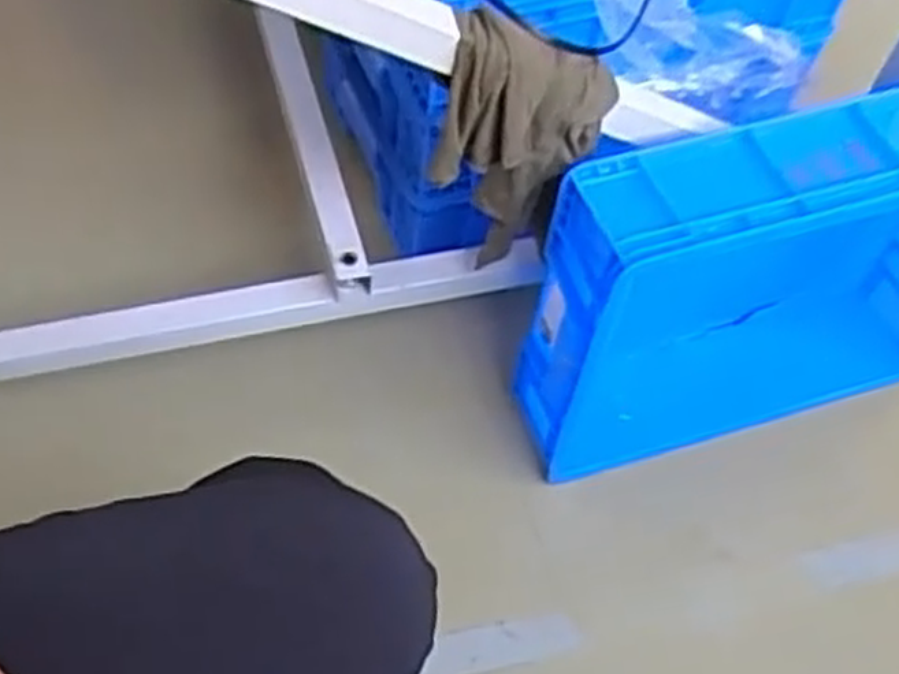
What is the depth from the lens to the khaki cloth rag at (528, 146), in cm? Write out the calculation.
Edge pixels: (580, 54), (480, 267)
True span across the line of sight ≈ 18.1 cm
Span in pixels = √((580 − 480)² + (267 − 54)²) = 235 px
Focal length ≈ 1080 px
Depth = focal length × true span / span in pixels = 1080 × 18.1 / 235 = 83.2 cm
